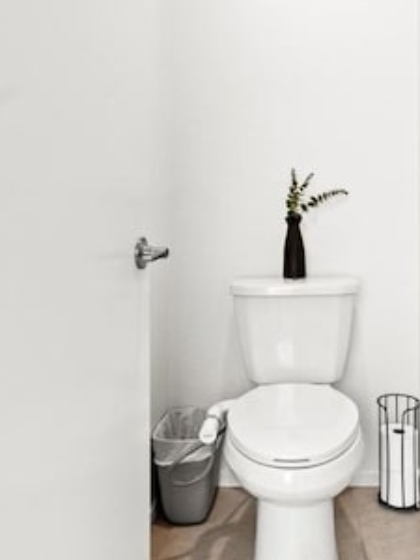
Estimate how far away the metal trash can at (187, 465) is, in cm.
180.7
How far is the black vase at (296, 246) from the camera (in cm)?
199.7
